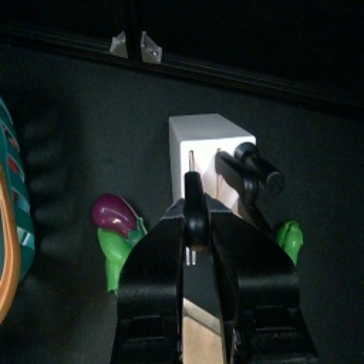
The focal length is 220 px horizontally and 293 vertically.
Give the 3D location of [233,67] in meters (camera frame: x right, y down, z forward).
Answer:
(0.077, -0.128, 0.328)

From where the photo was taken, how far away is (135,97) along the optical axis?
1.064 feet

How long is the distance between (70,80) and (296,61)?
31.8cm

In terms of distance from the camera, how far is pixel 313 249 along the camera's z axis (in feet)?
0.97

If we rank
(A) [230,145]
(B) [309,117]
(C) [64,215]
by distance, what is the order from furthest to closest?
(B) [309,117], (C) [64,215], (A) [230,145]

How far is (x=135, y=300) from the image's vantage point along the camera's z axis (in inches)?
2.78

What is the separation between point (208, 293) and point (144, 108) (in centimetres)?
20.9

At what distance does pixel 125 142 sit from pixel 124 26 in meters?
0.12

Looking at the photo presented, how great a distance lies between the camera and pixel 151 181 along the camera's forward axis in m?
0.30

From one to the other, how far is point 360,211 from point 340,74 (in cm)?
14.6

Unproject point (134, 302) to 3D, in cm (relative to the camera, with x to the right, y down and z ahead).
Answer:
(-1.5, 2.8, 7.1)

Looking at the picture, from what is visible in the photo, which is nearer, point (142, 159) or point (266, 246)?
point (266, 246)

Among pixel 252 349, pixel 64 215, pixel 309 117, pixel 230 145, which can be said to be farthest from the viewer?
pixel 309 117

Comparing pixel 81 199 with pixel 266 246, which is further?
pixel 81 199

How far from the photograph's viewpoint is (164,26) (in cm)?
29.4

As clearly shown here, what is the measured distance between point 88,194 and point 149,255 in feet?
0.78

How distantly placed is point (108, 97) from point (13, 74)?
0.14 metres

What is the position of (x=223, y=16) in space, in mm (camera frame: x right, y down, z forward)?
(51, -151, 268)

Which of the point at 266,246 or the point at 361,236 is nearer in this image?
the point at 266,246

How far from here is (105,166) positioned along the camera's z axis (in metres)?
0.30

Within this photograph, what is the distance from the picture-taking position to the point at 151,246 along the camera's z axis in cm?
8.9

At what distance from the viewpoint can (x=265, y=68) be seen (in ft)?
1.05

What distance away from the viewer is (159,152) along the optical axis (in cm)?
31.0
